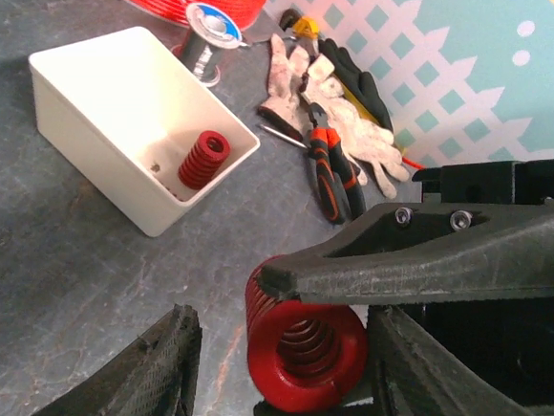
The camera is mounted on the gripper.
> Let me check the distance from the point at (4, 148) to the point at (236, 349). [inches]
9.1
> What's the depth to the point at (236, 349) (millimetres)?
294
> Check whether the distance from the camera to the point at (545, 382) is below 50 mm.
No
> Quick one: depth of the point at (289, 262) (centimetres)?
9.0
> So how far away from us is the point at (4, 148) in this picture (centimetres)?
28.0
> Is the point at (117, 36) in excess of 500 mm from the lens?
No
